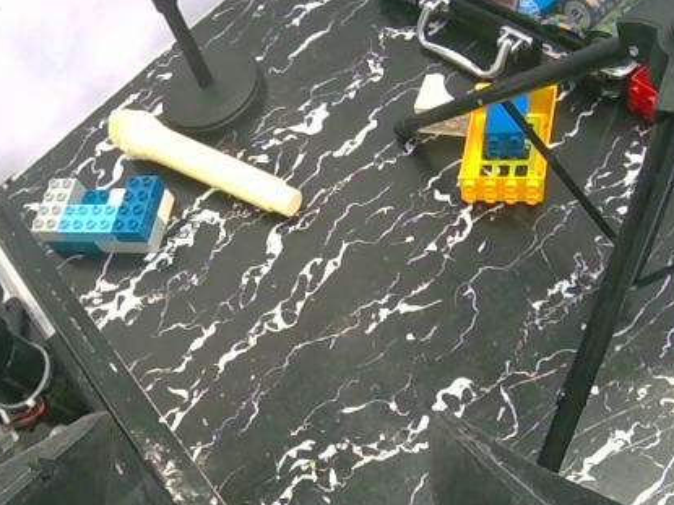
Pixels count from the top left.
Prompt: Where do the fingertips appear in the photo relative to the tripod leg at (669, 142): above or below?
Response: below

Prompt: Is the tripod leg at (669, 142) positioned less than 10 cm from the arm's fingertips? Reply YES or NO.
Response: NO

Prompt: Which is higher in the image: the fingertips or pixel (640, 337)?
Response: pixel (640, 337)

